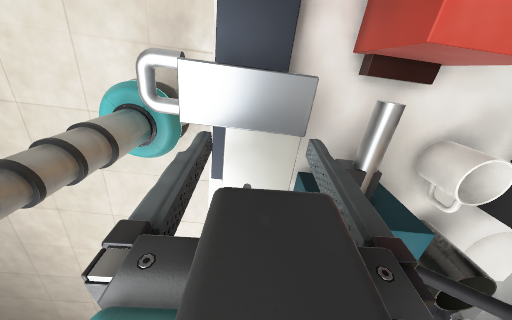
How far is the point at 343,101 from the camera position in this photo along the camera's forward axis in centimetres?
34.5

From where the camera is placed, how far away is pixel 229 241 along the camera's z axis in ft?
0.120

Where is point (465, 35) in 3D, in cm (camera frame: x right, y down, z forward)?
(18.6, -11.1, 17.5)

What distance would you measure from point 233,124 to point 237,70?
0.138 ft

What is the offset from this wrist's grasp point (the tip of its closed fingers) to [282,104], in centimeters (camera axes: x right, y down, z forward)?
(1.8, -3.2, -0.8)

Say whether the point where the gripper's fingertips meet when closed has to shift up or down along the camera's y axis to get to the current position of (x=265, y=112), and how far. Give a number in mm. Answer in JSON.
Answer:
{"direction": "up", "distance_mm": 26}

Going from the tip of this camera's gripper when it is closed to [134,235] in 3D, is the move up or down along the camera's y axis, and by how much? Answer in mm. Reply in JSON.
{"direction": "down", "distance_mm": 40}

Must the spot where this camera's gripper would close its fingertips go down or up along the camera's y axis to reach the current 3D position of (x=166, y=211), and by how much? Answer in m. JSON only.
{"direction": "down", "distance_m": 0.036}

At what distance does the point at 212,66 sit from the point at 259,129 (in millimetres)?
61

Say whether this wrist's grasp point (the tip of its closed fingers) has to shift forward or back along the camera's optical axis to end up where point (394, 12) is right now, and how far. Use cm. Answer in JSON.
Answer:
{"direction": "forward", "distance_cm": 5.6}

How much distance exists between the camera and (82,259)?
181.1cm

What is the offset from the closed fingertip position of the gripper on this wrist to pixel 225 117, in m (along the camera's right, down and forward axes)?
(-0.029, -0.022, -0.003)

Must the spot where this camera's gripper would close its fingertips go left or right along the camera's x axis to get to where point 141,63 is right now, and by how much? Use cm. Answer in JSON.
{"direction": "left", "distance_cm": 10.6}

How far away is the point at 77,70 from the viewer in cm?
113.6

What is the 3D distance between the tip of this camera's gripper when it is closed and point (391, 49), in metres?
0.211

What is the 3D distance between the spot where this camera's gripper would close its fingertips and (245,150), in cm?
9.8

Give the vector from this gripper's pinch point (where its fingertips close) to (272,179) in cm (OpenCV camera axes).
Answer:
(2.0, 4.2, 11.6)

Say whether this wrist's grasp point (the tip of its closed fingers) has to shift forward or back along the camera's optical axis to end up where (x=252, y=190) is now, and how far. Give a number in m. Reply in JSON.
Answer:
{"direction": "back", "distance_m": 0.118}

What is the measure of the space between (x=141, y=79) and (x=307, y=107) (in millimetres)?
153

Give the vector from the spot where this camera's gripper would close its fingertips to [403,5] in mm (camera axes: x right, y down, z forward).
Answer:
(155, -152, 43)
